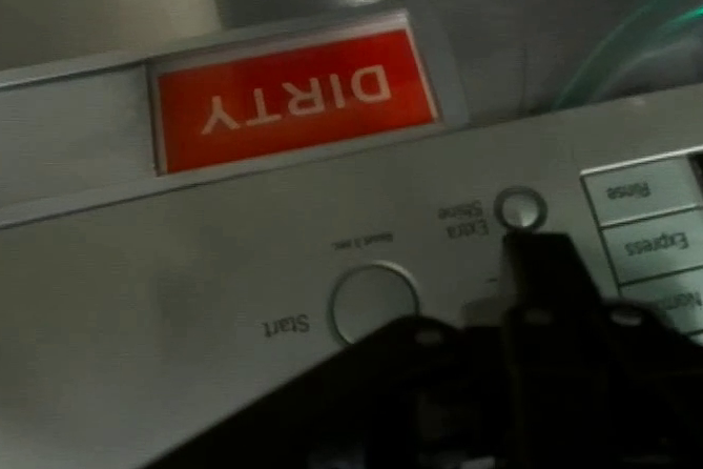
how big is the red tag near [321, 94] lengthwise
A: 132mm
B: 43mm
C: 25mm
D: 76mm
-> D
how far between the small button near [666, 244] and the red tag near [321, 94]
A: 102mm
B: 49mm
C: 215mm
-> A
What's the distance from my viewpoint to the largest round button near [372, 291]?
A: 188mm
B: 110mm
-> A
